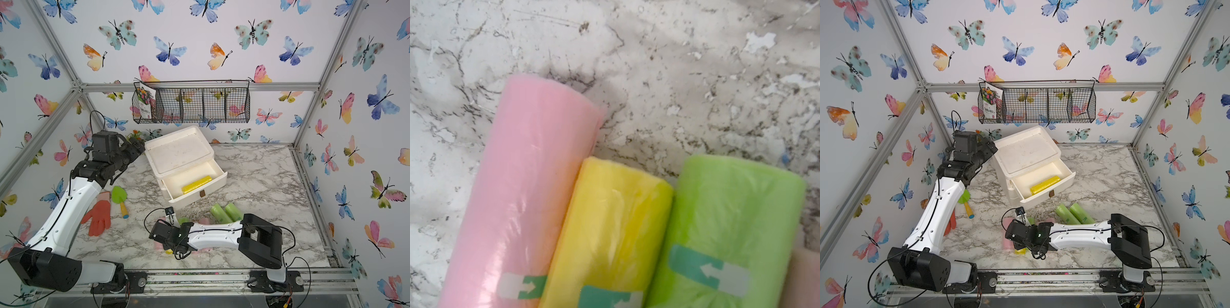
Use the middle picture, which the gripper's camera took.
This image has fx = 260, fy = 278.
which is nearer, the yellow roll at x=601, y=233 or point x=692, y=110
The yellow roll at x=601, y=233
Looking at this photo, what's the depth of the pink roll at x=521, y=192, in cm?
11.1 cm
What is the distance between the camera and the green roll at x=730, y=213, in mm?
101 mm
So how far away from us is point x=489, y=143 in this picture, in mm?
115 mm
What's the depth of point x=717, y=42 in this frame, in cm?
16.2 cm
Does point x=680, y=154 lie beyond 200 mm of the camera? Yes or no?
No
